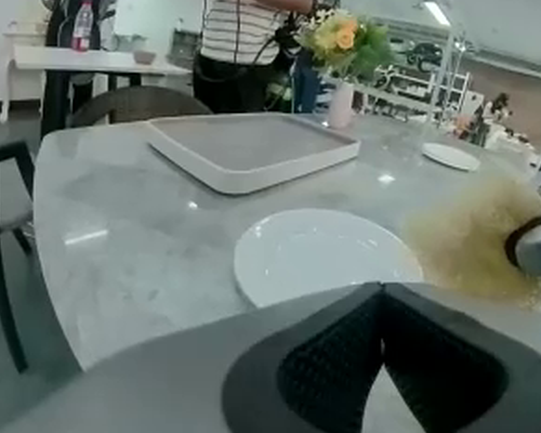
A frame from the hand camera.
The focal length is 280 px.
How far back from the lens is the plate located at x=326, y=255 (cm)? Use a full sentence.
Seen from the camera, the plate located at x=326, y=255 lies at a depth of 24.7 centimetres.
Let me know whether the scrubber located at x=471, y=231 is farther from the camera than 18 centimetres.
Nope.
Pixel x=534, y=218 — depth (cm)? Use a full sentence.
Seen from the camera, pixel x=534, y=218 lies at a depth of 9.5 centimetres.
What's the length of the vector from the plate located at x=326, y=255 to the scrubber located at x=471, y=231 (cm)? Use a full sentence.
The scrubber located at x=471, y=231 lies at a distance from the plate located at x=326, y=255 of about 14.5 centimetres.
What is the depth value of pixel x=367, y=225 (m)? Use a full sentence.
From the viewpoint of this photo, pixel x=367, y=225 is 0.289 metres away.
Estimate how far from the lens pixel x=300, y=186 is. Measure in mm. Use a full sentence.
Seen from the camera, pixel x=300, y=186 lies at a depth of 366 millimetres.
